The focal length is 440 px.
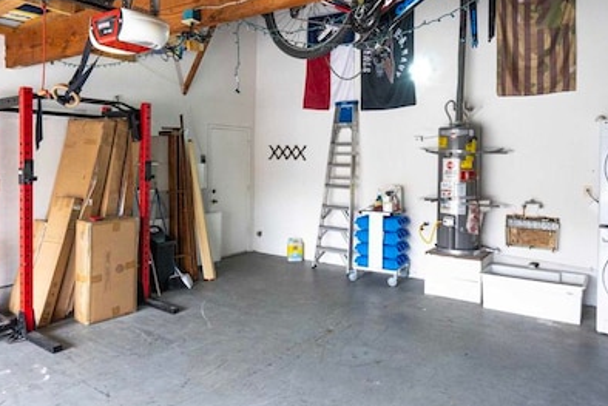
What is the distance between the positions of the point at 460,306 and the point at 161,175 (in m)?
3.79

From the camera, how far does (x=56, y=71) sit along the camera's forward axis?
4.55 metres

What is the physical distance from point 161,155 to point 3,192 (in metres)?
1.69

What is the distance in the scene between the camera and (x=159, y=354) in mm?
3506

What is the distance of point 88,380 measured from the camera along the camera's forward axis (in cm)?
313

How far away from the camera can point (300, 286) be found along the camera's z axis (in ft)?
17.1

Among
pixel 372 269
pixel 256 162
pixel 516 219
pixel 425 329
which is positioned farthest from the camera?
pixel 256 162

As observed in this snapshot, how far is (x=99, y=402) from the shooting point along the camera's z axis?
2.87 meters

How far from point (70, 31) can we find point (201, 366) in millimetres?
2850

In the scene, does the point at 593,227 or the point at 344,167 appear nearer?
the point at 593,227

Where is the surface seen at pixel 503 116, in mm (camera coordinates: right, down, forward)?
(2153, -936, 4609)

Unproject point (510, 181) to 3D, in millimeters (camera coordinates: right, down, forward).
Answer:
(2207, -239, 4635)

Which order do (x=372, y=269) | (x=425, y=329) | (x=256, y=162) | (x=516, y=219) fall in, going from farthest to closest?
(x=256, y=162) > (x=372, y=269) > (x=516, y=219) > (x=425, y=329)

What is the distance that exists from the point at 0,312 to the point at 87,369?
1.65 metres

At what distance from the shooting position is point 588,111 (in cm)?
409

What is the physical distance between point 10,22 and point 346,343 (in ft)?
13.4

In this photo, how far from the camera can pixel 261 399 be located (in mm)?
2849

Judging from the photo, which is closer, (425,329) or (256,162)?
(425,329)

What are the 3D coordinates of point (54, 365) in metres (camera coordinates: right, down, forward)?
(-1.75, 1.13, 3.35)

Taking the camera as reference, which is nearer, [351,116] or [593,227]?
[593,227]

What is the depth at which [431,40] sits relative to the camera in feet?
16.5

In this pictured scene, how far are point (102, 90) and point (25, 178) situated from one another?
161cm

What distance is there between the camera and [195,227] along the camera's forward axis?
5.66 metres
